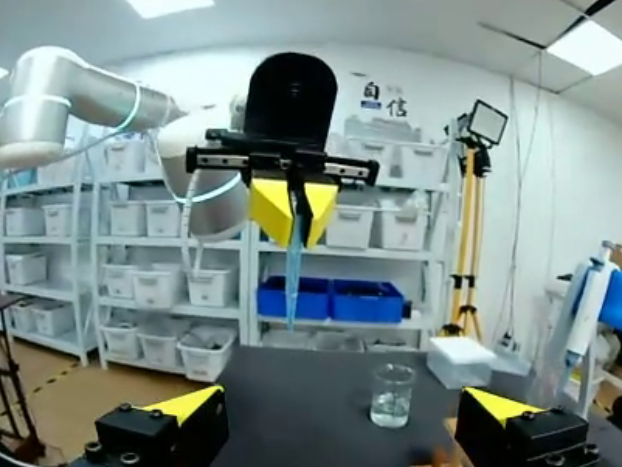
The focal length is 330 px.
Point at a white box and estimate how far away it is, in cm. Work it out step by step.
Pixel: (349, 228)
Edge pixels: (345, 247), (352, 206)
Apparent span = √((352 − 345)² + (247 − 206)²) = 42 px
Actual span ≈ 23.2 cm
Depth = focal length × actual span / apparent span = 330 × 23.2 / 42 = 182.3 cm
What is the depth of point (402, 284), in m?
2.460
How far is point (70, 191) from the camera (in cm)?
208.9
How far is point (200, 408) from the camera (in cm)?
8.7
